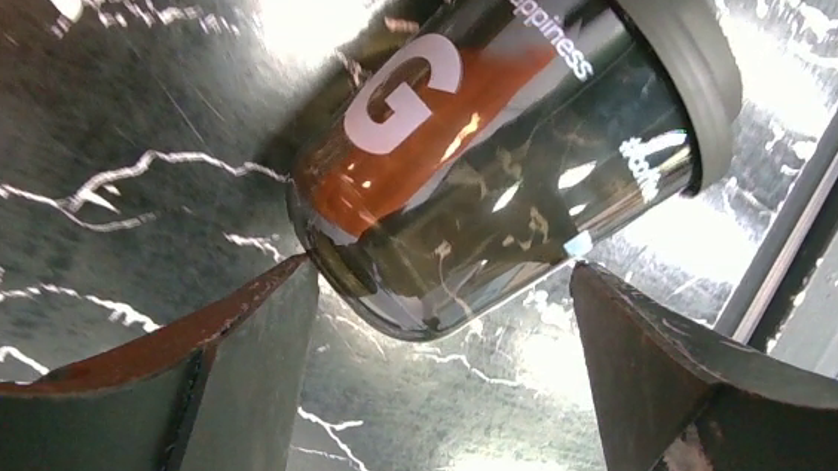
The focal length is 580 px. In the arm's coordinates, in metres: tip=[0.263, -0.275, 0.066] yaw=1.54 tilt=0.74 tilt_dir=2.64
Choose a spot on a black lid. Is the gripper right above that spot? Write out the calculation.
Black lid: at (670, 14)
Going straight down, the gripper lands at: (449, 273)
Error right in the image ≈ 0.039 m
Error up in the image ≈ 0.063 m
Image right, in the arm's axes = (cos(yaw), sin(yaw)) = (cos(1.54), sin(1.54)) = (0.031, 1.000)
Image up, in the arm's axes = (-sin(yaw), cos(yaw)) = (-1.000, 0.031)
Move = error right × image right + error up × image up = 0.039 × (0.031, 1.000) + 0.063 × (-1.000, 0.031) = (-0.062, 0.041) m
Goal = tip + move = (0.263, -0.275) + (-0.062, 0.041) = (0.201, -0.234) m
Distance to move = √((-0.062)² + 0.041²) = 0.074 m
Lined up (within 0.02 m)? 0.074 ≥ 0.02, so no
